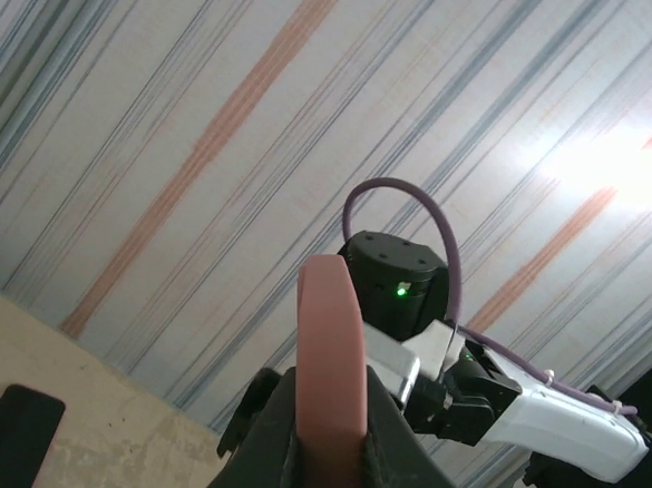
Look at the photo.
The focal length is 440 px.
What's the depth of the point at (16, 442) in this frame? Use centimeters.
I'd say 46.4 cm.

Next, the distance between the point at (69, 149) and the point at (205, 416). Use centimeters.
Around 49.0 cm, point to point.

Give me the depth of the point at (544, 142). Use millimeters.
Looks like 665 mm.

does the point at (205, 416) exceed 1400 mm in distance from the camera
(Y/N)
N

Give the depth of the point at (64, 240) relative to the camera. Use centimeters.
Estimated at 66.6 cm.

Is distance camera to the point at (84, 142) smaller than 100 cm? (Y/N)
Y

